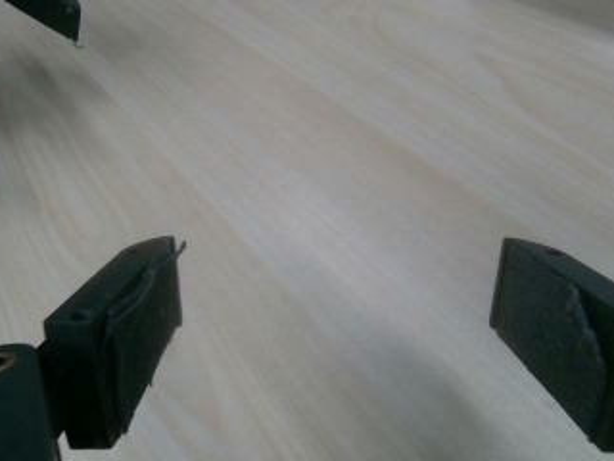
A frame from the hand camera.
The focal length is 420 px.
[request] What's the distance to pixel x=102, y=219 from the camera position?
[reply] 19.2 cm
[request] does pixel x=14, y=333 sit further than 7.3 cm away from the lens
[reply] yep
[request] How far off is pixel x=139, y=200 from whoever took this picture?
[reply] 19.4 cm
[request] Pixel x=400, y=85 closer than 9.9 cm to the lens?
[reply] nope
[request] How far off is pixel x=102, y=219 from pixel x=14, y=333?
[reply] 5.9 cm
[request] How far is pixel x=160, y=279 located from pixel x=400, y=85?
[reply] 16.7 cm
